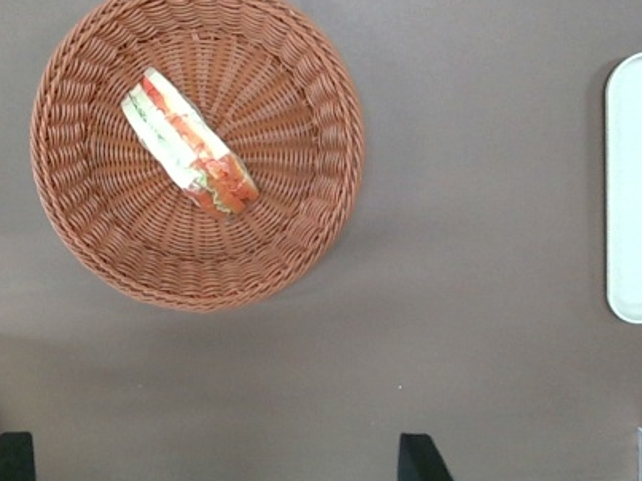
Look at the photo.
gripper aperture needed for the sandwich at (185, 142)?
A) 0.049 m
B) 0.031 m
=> A) 0.049 m
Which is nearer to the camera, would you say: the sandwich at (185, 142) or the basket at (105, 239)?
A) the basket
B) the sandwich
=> B) the sandwich
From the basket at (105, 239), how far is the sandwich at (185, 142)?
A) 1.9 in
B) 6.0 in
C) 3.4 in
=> B) 6.0 in
